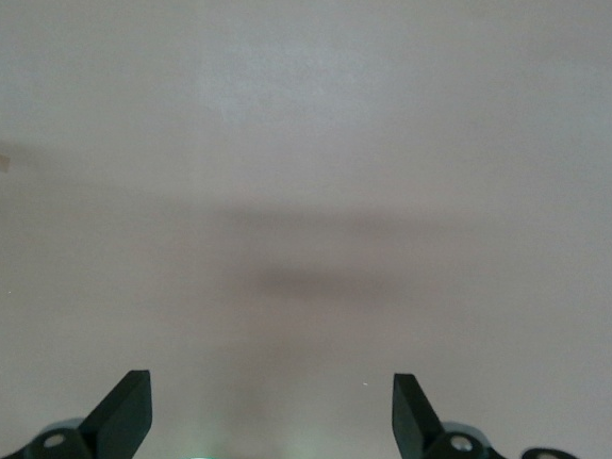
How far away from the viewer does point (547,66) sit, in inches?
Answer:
21.3
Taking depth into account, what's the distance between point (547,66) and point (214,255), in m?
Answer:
0.521
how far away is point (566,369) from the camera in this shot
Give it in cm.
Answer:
63.8
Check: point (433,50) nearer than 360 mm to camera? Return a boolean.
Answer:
false
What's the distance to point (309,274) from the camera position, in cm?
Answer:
60.6
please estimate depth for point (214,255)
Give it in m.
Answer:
0.600
